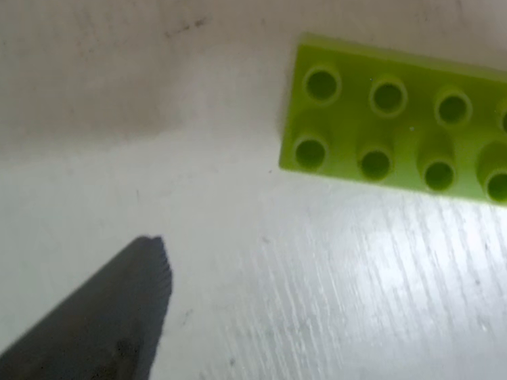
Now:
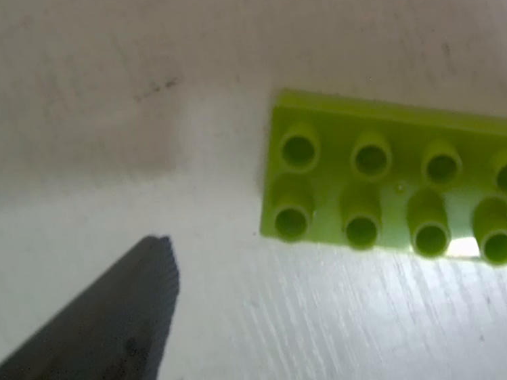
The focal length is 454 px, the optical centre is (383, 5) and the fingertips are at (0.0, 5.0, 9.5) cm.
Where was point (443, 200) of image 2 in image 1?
[451, 141]
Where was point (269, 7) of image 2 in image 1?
out of view
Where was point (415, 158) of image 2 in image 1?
[428, 99]
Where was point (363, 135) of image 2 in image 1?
[381, 74]
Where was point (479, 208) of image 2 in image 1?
[484, 151]
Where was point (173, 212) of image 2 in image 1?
[195, 148]
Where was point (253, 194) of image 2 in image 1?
[272, 133]
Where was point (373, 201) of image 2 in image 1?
[388, 138]
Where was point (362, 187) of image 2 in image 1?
[378, 123]
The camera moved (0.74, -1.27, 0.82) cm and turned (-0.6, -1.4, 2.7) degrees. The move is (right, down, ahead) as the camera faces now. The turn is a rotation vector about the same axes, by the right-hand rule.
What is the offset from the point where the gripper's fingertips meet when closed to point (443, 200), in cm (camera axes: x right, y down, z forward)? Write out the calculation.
Match in image 1: (451, 141)
Lens distortion: small
With the camera's turn undone = (451, 141) rotated by (0.6, 1.4, -2.7) degrees = (468, 133)
Shift in y = 133 - 200 = -67 px
Pixels from centre = 133 - 5 = 128 px
Depth = (focal length * move down - pixels from centre * move ahead) / shift = (454 * (-1.27) - 128 * 0.82) / (-67) = (-576.58 - 104.96) / (-67) = -681.54 / (-67) = 10.2 cm
Right of the camera ~ 1.3 cm
Down from the camera ~ 4.1 cm
From the fingertips = (right, down, depth) - fingertips = (1.3, 4.1, 10.2) - (0.0, 5.0, 9.5) = (1.3, -0.9, 0.7) cm
Is that point where the fingertips would close? maybe
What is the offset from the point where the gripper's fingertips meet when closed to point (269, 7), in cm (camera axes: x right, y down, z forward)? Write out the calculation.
Match in image 1: out of view, so can't triangulate
Estimated depth ~ 10.8 cm
Right of the camera = (x - centre x) * depth / focal length = (269 - 383) * 10.8 / 454 = -2.7 cm
Down from the camera = (y - centre y) * depth / focal length = (7 - 5) * 10.8 / 454 = 0.0 cm
From the fingertips = (right, down, depth) - fingertips = (-2.7, 0.0, 10.8) - (0.0, 5.0, 9.5) = (-2.7, -5.0, 1.3) cm
Is that point where the fingertips would close? no
